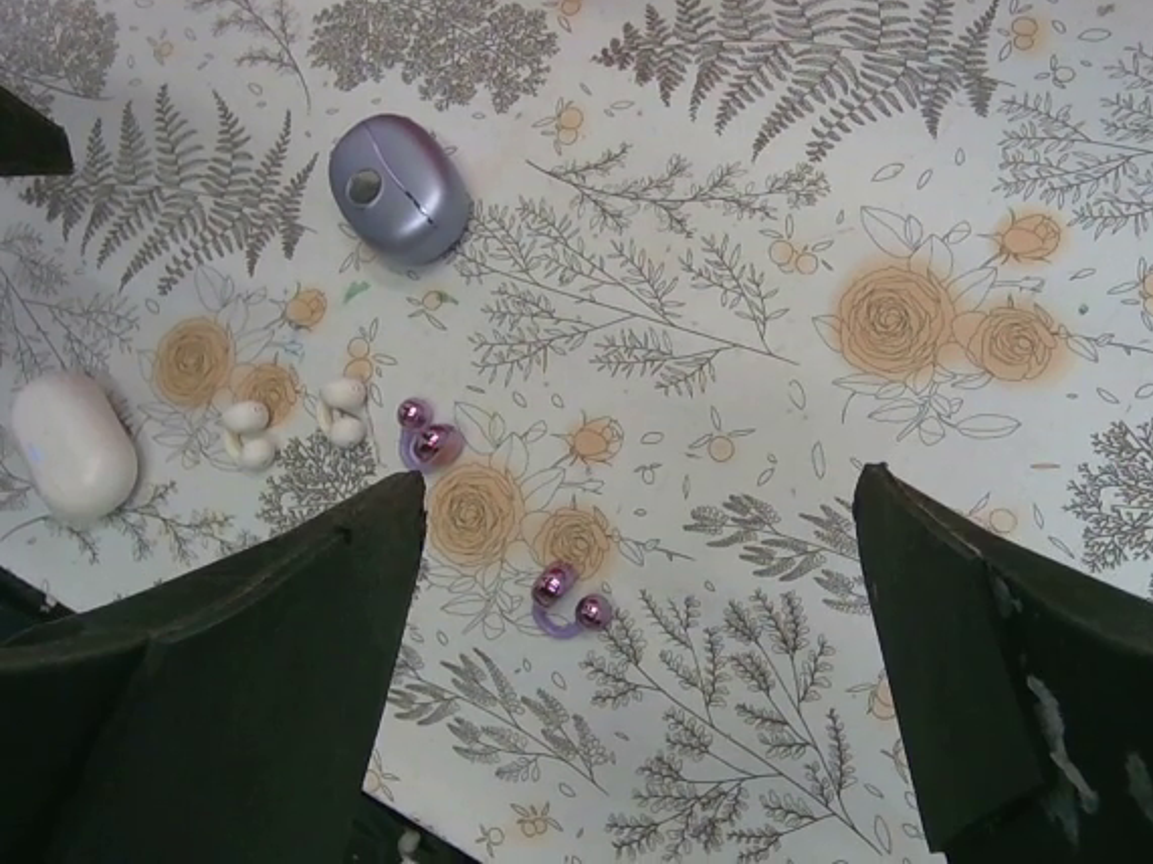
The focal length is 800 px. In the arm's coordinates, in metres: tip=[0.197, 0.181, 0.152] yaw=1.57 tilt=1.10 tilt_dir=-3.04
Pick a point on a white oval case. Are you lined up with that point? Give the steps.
White oval case: pixel (75, 445)
Spot straight below the gripper: (725, 526)
Offset right in the picture ≈ -0.260 m
Offset up in the picture ≈ 0.033 m
Picture right, in the arm's axes = (cos(yaw), sin(yaw)) = (cos(1.57), sin(1.57)) = (0.001, 1.000)
Picture up, in the arm's axes = (-sin(yaw), cos(yaw)) = (-1.000, 0.001)
Move = offset right · picture right + offset up · picture up = -0.260 · (0.001, 1.000) + 0.033 · (-1.000, 0.001) = (-0.033, -0.260) m
Target = tip + move = (0.197, 0.181) + (-0.033, -0.260) = (0.164, -0.079) m
Distance to move = √((-0.033)² + (-0.260)²) = 0.262 m
Lined up (within 0.02 m)? 0.262 ≥ 0.02, so no
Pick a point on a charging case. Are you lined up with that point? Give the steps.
Charging case: pixel (398, 190)
Spot straight below the gripper: (725, 526)
Offset right in the picture ≈ -0.120 m
Offset up in the picture ≈ 0.126 m
Picture right, in the arm's axes = (cos(yaw), sin(yaw)) = (cos(1.57), sin(1.57)) = (0.001, 1.000)
Picture up, in the arm's axes = (-sin(yaw), cos(yaw)) = (-1.000, 0.001)
Move = offset right · picture right + offset up · picture up = -0.120 · (0.001, 1.000) + 0.126 · (-1.000, 0.001) = (-0.126, -0.120) m
Target = tip + move = (0.197, 0.181) + (-0.126, -0.120) = (0.071, 0.061) m
Distance to move = √((-0.126)² + (-0.120)²) = 0.174 m
Lined up (within 0.02 m)? 0.174 ≥ 0.02, so no
